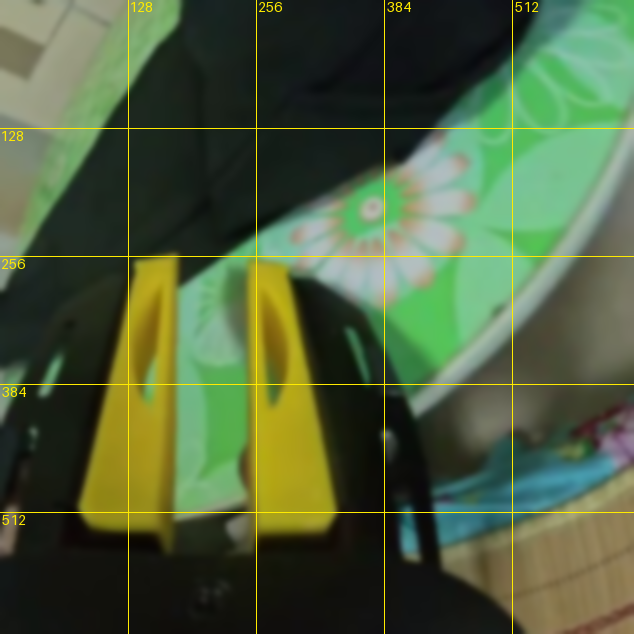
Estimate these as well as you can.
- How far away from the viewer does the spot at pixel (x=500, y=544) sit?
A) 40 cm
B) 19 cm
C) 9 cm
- A
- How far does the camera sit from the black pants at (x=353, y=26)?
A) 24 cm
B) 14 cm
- B
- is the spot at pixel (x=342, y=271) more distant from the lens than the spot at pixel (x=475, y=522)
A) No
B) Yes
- A
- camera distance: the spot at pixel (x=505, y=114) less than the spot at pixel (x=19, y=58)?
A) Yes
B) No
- A
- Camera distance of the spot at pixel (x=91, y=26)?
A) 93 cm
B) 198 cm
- A
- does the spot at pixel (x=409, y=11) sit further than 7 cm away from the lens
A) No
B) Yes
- B
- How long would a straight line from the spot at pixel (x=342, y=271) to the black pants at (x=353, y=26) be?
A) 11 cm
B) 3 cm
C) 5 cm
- A
